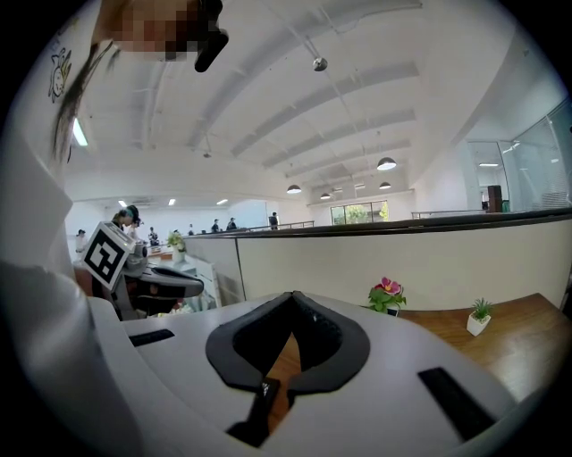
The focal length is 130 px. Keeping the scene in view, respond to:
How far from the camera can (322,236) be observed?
483 millimetres

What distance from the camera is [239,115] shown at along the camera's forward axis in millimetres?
2437

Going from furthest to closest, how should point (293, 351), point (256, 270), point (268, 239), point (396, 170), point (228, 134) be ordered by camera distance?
point (396, 170)
point (228, 134)
point (256, 270)
point (268, 239)
point (293, 351)

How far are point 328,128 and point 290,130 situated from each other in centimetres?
105.8

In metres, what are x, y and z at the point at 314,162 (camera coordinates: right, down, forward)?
(0.788, -2.416, 4.740)

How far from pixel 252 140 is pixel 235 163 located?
3.980ft

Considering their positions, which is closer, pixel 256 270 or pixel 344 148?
pixel 256 270

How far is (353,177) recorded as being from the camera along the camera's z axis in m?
5.133

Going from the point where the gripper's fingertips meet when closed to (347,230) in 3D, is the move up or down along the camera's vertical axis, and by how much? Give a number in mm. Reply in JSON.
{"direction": "up", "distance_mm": 38}

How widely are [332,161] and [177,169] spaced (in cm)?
500.2

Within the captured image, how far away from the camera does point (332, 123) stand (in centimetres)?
297.3

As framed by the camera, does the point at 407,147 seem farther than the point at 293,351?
Yes

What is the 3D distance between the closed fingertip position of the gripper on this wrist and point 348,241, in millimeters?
371

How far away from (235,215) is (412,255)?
5.265 metres

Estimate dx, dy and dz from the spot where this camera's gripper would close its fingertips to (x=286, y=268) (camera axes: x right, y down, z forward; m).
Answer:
(-0.023, 0.135, 0.483)

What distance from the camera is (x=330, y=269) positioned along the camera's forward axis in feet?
1.539

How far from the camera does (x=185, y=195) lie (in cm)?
338.9

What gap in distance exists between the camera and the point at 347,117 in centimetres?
271.2

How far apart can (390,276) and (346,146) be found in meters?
4.620

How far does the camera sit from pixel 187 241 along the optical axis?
169.2 centimetres

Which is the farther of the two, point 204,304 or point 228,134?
point 228,134

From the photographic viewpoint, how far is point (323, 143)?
11.921 ft

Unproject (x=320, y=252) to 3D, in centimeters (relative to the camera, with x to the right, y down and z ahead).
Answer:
(10.1, 9.5, 48.8)

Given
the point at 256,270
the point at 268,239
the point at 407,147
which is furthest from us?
the point at 407,147

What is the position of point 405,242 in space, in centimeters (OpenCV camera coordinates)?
(32.5, 4.6, 32.4)

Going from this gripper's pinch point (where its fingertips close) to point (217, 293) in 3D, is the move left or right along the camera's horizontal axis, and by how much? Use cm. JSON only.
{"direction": "left", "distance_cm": 48.5}

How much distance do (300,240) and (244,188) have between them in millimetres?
4478
